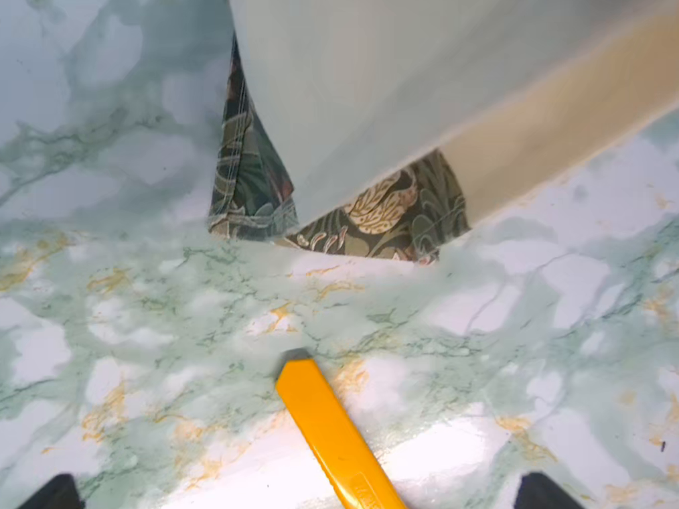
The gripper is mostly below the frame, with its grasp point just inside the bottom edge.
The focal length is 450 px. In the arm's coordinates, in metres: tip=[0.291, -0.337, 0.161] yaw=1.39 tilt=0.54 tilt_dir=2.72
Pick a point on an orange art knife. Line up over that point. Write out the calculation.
Orange art knife: at (374, 495)
Spot straight below the gripper: (249, 361)
Gap right in the image: about 0.062 m
Gap up in the image: about -0.062 m
Image right, in the arm's axes = (cos(yaw), sin(yaw)) = (cos(1.39), sin(1.39)) = (0.180, 0.984)
Image up, in the arm's axes = (-sin(yaw), cos(yaw)) = (-0.984, 0.180)
Move = gap right * image right + gap up * image up = 0.062 * (0.180, 0.984) + (-0.062) * (-0.984, 0.180) = (0.072, 0.050) m
New position = tip + move = (0.291, -0.337) + (0.072, 0.050) = (0.363, -0.287) m
Length of the move = sqrt(0.072^2 + 0.050^2) = 0.088 m
Lined up before the move (within 0.02 m)? 0.088 >= 0.02, so no
